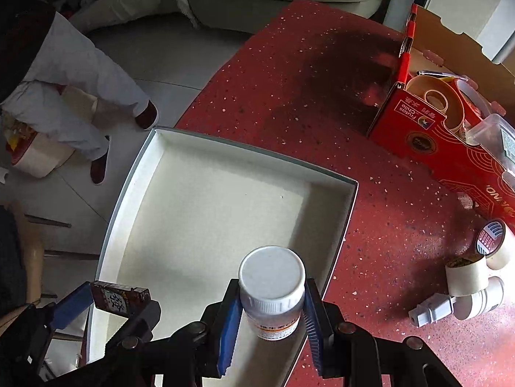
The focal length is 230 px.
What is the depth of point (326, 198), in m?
0.201
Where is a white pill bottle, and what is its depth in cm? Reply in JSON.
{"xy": [272, 291], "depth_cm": 9.2}
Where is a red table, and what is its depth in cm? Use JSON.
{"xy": [380, 269], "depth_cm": 19.5}
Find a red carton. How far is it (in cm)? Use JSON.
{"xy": [453, 159], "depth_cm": 15.4}
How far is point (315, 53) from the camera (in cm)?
23.7
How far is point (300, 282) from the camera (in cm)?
9.4
